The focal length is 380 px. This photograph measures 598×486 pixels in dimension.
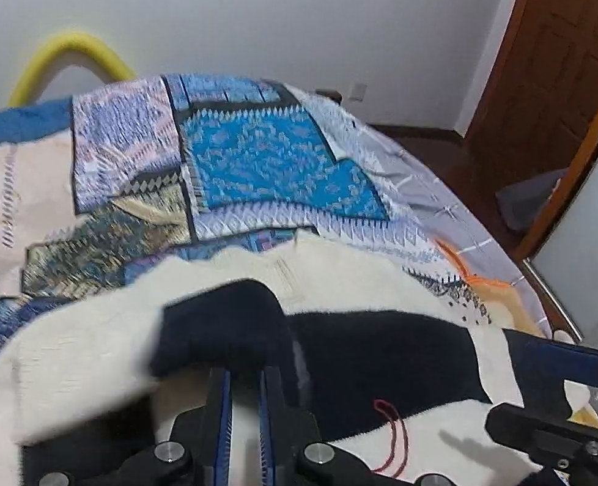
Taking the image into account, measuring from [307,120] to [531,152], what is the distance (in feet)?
5.724

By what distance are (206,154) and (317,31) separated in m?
1.240

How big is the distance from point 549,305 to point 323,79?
4.485 feet

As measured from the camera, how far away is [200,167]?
1.559 ft

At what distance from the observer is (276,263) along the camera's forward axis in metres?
0.319

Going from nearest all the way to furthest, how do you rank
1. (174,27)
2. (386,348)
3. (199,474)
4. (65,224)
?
(199,474) < (386,348) < (65,224) < (174,27)

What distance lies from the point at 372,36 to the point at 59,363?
1.796 m

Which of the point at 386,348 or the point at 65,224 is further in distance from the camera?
the point at 65,224

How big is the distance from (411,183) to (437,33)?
1.571 m

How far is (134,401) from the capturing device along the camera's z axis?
19.0 centimetres

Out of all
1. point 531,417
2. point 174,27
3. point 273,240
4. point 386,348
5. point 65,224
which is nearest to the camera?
point 531,417

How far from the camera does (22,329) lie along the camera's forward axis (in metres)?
0.214

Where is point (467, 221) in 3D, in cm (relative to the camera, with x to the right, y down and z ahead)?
(29.0, -4.2, 60.2)

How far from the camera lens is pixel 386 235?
0.478m

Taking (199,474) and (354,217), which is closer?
(199,474)

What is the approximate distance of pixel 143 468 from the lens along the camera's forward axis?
0.066 m

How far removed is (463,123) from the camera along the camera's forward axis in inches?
86.31

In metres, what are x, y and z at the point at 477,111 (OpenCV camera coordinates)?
(1.121, -0.832, 2.058)

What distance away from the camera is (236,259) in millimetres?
321

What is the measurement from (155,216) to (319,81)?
144.2 cm

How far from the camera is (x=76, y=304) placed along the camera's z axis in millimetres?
242

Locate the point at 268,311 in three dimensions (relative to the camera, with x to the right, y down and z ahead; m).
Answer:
(-0.018, 0.042, 0.228)

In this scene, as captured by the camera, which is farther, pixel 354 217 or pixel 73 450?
pixel 354 217
